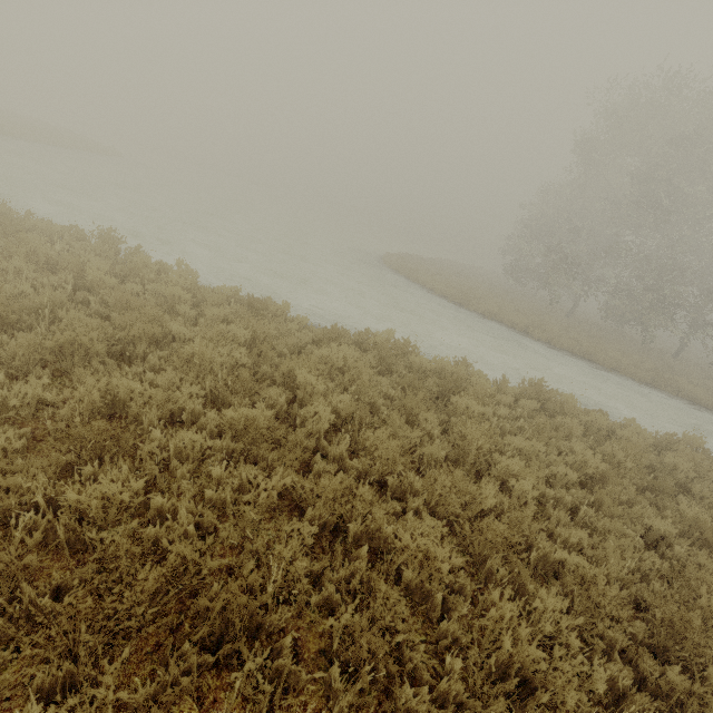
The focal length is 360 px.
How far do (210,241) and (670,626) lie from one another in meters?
18.2

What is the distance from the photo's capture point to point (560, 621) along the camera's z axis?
141 inches

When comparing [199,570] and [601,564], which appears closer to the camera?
[199,570]

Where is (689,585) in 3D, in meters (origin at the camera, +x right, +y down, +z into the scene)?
(4.29, 2.95, 4.59)

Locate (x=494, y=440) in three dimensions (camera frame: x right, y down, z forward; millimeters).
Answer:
(2380, 1455, 6168)

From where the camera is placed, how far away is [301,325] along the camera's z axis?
9.01 metres

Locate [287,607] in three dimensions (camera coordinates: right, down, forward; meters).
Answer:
(-0.59, 2.17, 3.08)

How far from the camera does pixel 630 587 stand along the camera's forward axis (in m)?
4.46

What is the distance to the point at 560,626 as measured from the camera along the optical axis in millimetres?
3615

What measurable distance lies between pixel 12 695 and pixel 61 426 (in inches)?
80.3

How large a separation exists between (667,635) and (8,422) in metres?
7.62

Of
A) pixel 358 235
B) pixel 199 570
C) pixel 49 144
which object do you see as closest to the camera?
pixel 199 570

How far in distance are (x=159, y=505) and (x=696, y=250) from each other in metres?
31.4

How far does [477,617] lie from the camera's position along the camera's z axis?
3.69m

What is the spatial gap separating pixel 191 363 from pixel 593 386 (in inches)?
582

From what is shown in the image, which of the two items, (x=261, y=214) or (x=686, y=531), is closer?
(x=686, y=531)

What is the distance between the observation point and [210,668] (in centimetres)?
266

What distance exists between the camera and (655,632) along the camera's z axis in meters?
3.85

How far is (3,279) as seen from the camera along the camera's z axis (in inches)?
243

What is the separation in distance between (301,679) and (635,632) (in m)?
3.45

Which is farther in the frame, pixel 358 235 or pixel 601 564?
pixel 358 235

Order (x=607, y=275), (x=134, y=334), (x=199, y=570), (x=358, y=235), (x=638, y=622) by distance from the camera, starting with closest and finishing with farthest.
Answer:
(x=199, y=570) < (x=638, y=622) < (x=134, y=334) < (x=607, y=275) < (x=358, y=235)

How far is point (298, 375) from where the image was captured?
5832 millimetres
